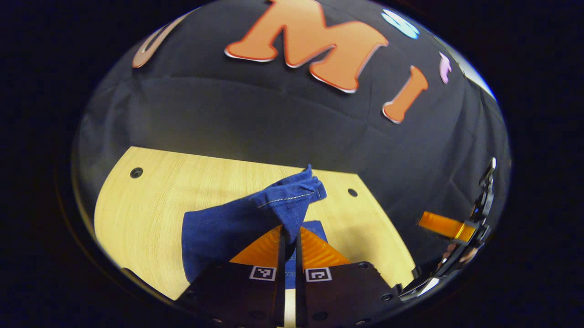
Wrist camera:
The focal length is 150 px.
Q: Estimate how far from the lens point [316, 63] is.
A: 0.269 m.
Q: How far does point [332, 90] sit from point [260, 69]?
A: 0.202 m.
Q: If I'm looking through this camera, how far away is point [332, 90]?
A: 0.343 m.
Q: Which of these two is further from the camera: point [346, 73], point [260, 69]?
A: Point [346, 73].
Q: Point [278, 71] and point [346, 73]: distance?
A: 0.188 m.
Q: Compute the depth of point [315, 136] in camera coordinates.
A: 0.485 m.
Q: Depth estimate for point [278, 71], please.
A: 0.276 m.
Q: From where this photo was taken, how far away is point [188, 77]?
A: 0.220 m.
